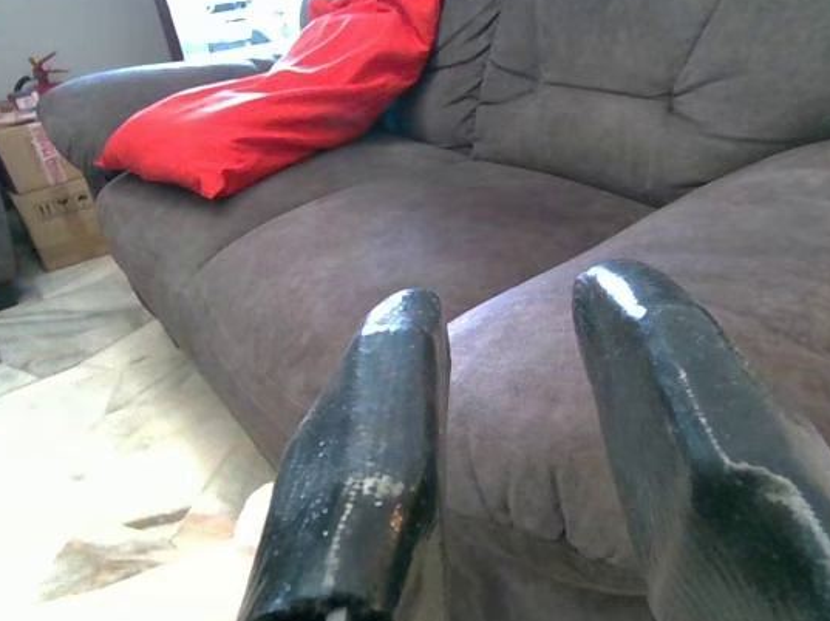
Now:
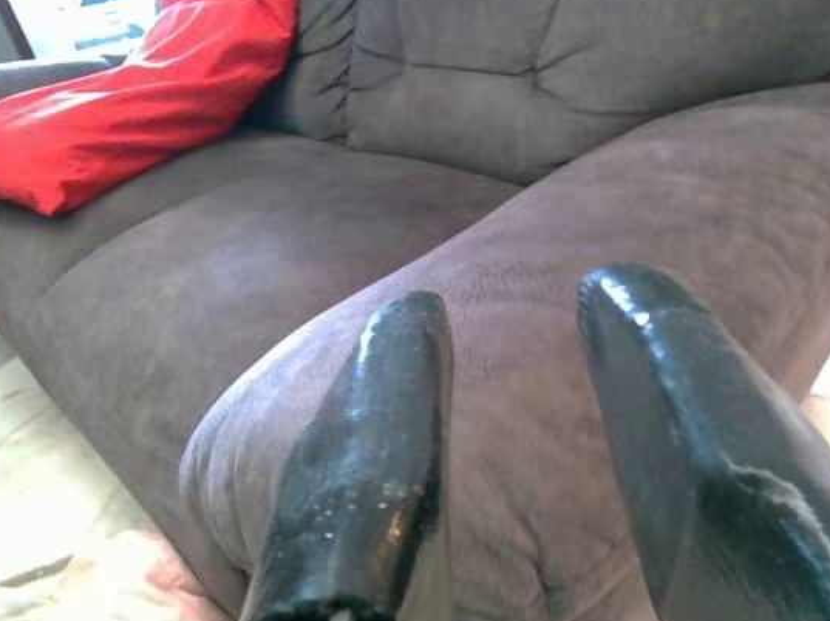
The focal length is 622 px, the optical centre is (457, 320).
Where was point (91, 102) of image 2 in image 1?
[252, 101]
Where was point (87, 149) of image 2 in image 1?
[245, 142]
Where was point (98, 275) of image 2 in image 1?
[252, 255]
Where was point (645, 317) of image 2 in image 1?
on the gripper
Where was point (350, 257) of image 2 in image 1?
[488, 256]
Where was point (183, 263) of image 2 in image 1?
[332, 250]
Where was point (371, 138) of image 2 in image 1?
[498, 149]
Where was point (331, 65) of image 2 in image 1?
[464, 79]
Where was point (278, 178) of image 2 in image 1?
[413, 180]
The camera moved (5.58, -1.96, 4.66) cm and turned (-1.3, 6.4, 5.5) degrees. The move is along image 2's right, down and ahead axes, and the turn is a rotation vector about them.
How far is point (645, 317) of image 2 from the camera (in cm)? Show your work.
Same point in image 1: it moves with the camera, so can't triangulate
Depth by eye ≈ 7.5 cm
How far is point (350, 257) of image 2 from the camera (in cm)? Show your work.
Same point in image 1: (488, 256)
Lens distortion: small
With the camera's turn undone = (488, 256) rotated by (1.3, -6.4, -5.5) degrees = (412, 242)
Shift in x = 412 - 350 = 62 px
Pixels from centre = 412 - 457 = -45 px
Depth = (focal length * move right - pixels from centre * move ahead) / shift = (622 * 5.58 - (-45) * 4.66) / 62 = (3470.76 - (-209.7)) / 62 = 3680.46 / 62 = 59.4 cm
